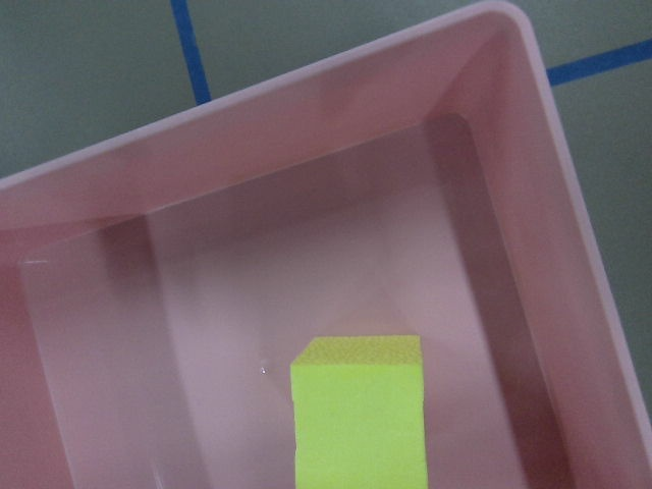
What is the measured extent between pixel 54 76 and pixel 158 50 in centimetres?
7.7

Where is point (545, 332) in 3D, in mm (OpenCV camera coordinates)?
(115, 47, 246)

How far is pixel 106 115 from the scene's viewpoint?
308 mm

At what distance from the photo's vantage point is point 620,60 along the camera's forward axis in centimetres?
25.3

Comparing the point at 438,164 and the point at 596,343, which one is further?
the point at 438,164

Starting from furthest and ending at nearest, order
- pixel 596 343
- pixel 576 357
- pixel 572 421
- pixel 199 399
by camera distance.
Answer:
pixel 199 399, pixel 572 421, pixel 576 357, pixel 596 343

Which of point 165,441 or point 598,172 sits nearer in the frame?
point 598,172

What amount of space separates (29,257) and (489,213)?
11.65 inches

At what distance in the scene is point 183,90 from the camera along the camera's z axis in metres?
0.298

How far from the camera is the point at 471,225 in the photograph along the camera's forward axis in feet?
0.868

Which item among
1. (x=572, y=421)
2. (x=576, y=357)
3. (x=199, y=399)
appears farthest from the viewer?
(x=199, y=399)

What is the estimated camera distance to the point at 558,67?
0.259m

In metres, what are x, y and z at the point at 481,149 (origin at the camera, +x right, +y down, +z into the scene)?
(0.086, -0.052, 0.260)

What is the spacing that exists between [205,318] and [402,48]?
197 millimetres

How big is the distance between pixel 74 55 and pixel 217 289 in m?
0.185

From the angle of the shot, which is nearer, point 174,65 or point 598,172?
point 598,172

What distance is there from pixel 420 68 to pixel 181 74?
170 millimetres

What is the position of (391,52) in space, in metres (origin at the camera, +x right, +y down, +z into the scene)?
(0.024, -0.071, 0.175)

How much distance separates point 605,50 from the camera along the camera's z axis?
0.254 metres

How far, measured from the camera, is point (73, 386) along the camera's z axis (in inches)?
12.18

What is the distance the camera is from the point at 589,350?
18.7 centimetres

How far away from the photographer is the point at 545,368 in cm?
25.6

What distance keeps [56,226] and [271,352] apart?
0.149 meters
